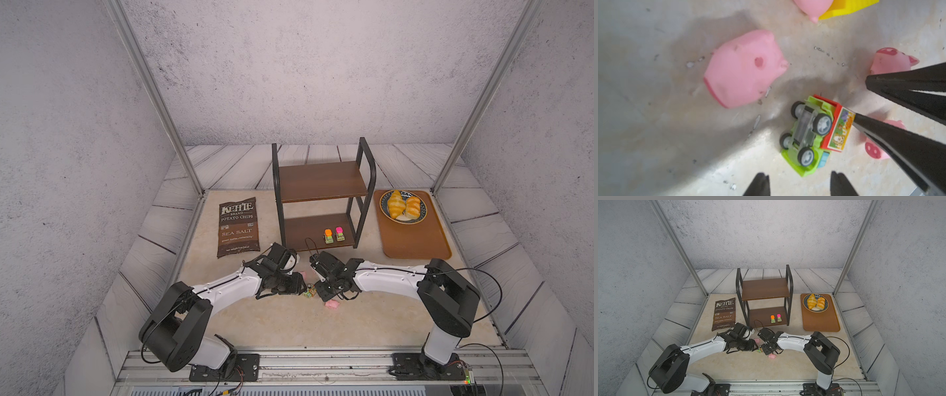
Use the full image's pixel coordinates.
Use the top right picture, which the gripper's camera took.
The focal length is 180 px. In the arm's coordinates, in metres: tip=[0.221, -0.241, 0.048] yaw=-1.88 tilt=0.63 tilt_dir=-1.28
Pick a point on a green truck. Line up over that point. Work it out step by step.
Green truck: pixel (809, 137)
Going straight down, the gripper lands at: (768, 144)
Gap right in the picture ~ 0.018 m
Gap up in the picture ~ 0.011 m
Picture right, in the arm's axes = (cos(yaw), sin(yaw)) = (cos(-1.88), sin(-1.88)) = (-0.304, -0.953)
Picture up, in the arm's axes = (-sin(yaw), cos(yaw)) = (0.953, -0.304)
Move = gap right * picture right + gap up * picture up = 0.018 * (-0.304, -0.953) + 0.011 * (0.953, -0.304) = (0.005, -0.020) m
Goal = tip + move = (0.221, -0.241) + (0.005, -0.020) = (0.226, -0.261) m
Length of the move = sqrt(0.005**2 + (-0.020)**2) = 0.021 m
Lined up before moving (within 0.02 m)? 0.021 >= 0.02, so no
